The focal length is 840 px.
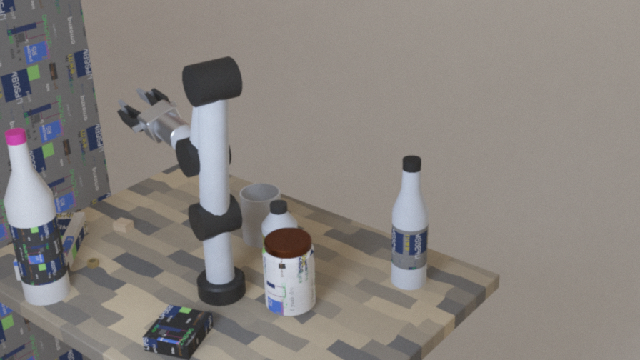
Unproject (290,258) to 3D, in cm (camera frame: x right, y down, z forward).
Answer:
(-4.6, 12.3, 131.6)

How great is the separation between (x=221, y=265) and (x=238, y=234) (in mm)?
228

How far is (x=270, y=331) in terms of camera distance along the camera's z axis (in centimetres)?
133.5

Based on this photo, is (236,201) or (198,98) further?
(236,201)

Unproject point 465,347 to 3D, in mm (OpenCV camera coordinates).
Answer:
(401, 462, 2327)

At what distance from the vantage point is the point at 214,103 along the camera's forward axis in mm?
1221

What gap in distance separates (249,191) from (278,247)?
27.9cm

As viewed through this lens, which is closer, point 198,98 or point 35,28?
point 198,98

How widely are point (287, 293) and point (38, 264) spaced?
1.348 ft

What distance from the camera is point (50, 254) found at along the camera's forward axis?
1379 mm

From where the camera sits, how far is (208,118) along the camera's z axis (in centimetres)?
123.4

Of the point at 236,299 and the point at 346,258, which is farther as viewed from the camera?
the point at 346,258

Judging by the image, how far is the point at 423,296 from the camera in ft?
4.618

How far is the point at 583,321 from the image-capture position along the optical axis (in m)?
2.417

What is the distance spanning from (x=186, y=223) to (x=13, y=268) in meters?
0.325

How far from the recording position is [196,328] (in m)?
1.298

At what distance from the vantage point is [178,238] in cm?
159.6
